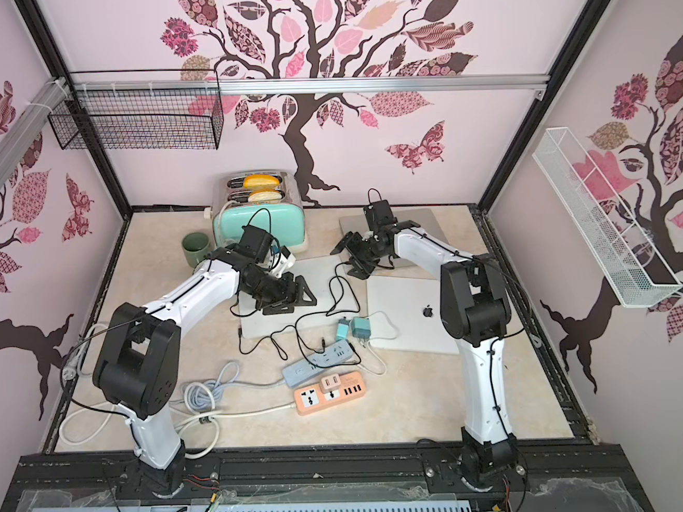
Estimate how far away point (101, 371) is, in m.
0.494
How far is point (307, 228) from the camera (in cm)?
119.0
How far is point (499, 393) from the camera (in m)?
0.634
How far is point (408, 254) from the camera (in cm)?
76.0
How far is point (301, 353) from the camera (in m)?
0.882
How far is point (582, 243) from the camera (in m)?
0.802
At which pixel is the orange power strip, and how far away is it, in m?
(308, 399), 0.825 m
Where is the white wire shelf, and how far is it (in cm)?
(585, 201), 85.7 cm
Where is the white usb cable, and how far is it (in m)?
(398, 333), 0.925 m
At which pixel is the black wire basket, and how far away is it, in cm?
(181, 106), 95.2 cm
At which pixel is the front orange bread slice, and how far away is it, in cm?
(256, 196), 99.6 cm
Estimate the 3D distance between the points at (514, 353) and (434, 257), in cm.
46.0
